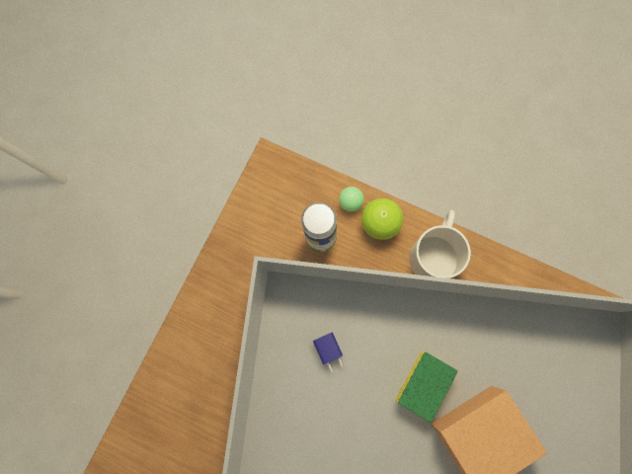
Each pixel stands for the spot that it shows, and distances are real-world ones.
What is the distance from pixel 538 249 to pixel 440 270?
802 millimetres

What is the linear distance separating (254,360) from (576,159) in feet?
4.102

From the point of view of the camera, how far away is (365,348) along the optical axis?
83.7 centimetres

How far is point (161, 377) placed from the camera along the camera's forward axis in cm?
84.4

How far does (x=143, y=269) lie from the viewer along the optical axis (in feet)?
5.093

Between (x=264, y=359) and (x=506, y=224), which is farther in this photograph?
(x=506, y=224)

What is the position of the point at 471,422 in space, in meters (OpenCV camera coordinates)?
(0.226, 0.269, 0.735)

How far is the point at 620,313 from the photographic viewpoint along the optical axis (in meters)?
0.831

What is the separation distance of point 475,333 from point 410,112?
3.163ft

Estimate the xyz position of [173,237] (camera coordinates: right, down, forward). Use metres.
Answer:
(-0.442, 0.002, 1.568)

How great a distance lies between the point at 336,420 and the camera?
2.678 feet

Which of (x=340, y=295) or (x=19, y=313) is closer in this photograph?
(x=340, y=295)

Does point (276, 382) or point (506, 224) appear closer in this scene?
point (276, 382)

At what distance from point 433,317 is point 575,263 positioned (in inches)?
34.56

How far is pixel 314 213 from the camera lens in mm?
751

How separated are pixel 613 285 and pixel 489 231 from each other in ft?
1.270

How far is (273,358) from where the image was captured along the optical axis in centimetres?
83.9

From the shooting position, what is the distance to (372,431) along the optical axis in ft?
2.660

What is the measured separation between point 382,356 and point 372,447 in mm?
142

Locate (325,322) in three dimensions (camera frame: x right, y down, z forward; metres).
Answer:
(0.016, 0.143, 0.848)

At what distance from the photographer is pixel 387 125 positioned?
5.292 feet
